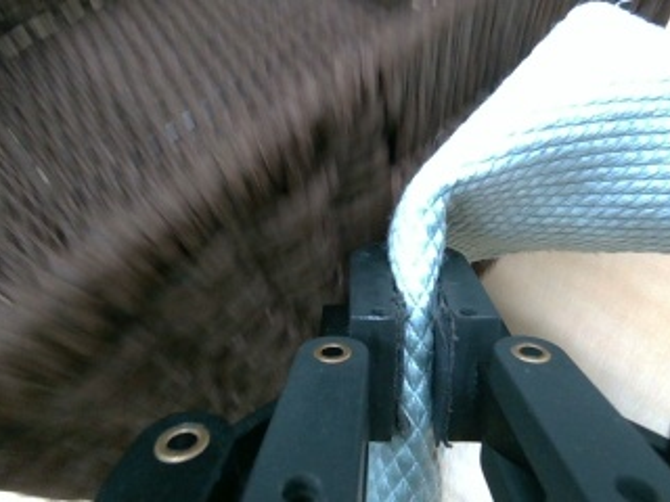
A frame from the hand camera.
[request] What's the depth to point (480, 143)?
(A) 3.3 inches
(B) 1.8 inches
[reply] (A) 3.3 inches
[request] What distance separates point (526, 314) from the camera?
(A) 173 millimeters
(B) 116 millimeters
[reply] (A) 173 millimeters
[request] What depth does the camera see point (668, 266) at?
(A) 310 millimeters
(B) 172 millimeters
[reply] (B) 172 millimeters
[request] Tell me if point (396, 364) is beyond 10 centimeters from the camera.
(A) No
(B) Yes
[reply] (A) No
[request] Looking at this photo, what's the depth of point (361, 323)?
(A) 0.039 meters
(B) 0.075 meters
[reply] (B) 0.075 meters
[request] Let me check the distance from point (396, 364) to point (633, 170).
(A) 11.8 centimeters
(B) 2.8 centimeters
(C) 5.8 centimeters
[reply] (C) 5.8 centimeters
